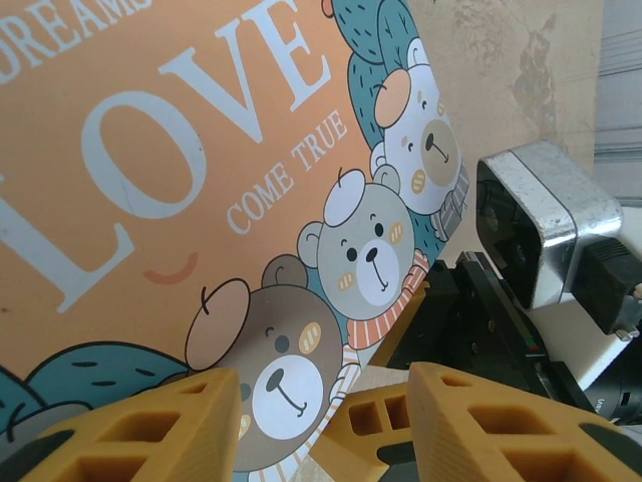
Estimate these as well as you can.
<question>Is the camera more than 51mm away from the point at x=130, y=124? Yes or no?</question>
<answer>Yes</answer>
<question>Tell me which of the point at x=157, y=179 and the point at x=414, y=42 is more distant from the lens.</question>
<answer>The point at x=414, y=42</answer>
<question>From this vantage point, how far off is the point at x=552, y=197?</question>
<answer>~107mm</answer>
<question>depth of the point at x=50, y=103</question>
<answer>~68mm</answer>
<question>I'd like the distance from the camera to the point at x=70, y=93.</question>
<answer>~70mm</answer>
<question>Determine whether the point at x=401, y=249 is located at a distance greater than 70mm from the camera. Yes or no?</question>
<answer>Yes</answer>
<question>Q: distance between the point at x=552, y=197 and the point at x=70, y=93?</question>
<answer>~116mm</answer>
